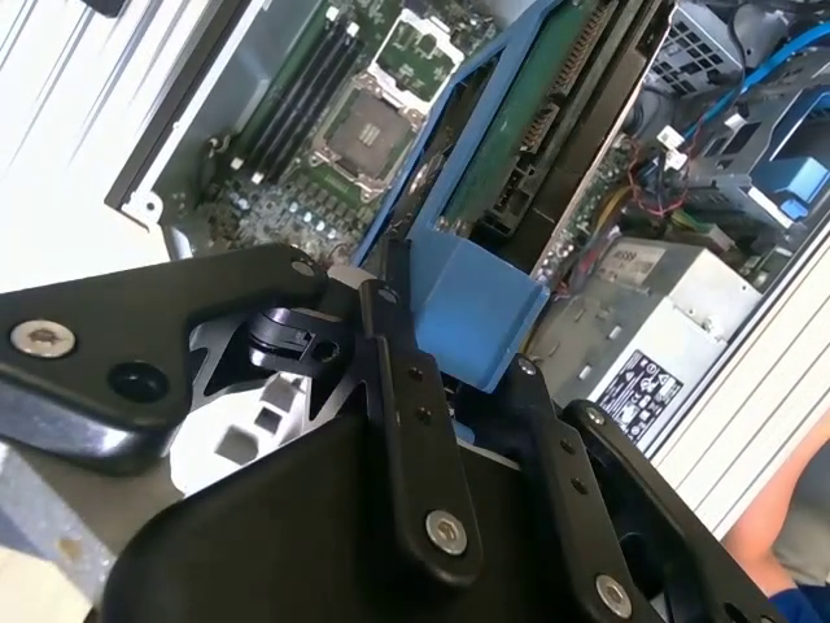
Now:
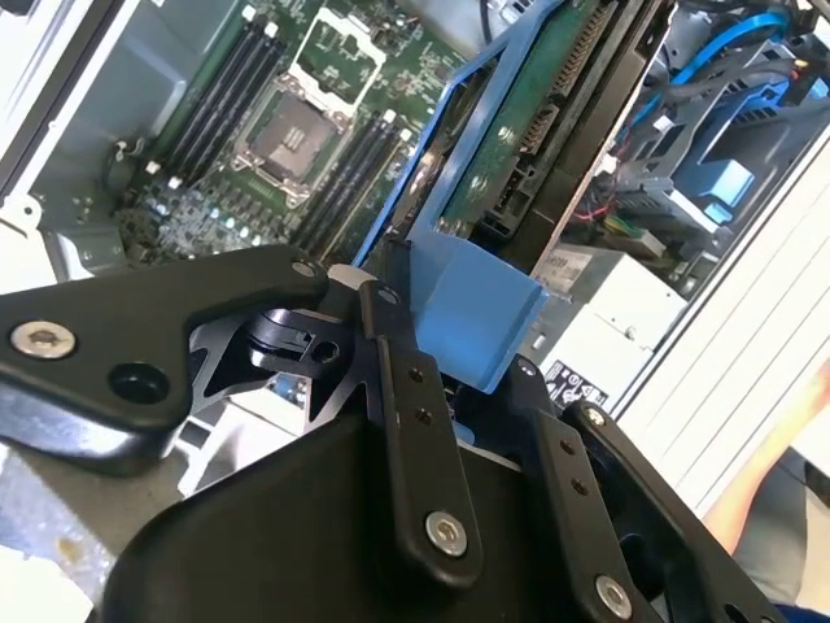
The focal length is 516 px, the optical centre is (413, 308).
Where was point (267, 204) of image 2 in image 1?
[342, 198]
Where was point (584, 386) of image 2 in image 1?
[661, 374]
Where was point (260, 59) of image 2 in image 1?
[339, 57]
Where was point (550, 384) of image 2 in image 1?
[629, 373]
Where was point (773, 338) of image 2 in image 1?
[823, 330]
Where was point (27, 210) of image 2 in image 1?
[150, 206]
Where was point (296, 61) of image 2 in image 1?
[375, 60]
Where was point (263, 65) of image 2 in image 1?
[342, 64]
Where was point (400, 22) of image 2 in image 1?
[473, 22]
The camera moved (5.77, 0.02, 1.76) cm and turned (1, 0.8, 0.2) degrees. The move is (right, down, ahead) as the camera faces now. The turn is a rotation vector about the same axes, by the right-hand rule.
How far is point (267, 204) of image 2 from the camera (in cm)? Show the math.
In image 1: (342, 198)
Lens distortion: small
Without the rotation = (342, 198) rotated by (-1, -0.8, -0.2) degrees = (335, 207)
Disparity in x = 335 - 267 = 68 px
Pixels from centre = 335 - 413 = -78 px
Depth = (focal length * move right - pixels from centre * move ahead) / disparity = (516 * 5.77 - (-78) * 1.76) / 68 = (2977.32 - (-137.28)) / 68 = 3114.6 / 68 = 45.8 cm
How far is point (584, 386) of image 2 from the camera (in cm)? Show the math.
In image 1: (661, 374)
Lens distortion: small
Without the rotation = (661, 374) rotated by (-1, -0.8, -0.2) degrees = (653, 382)
Disparity in x = 653 - 584 = 69 px
Pixels from centre = 653 - 413 = 240 px
Depth = (focal length * move right - pixels from centre * move ahead) / disparity = (516 * 5.77 - 240 * 1.76) / 69 = (2977.32 - 422.4) / 69 = 2554.92 / 69 = 37.0 cm
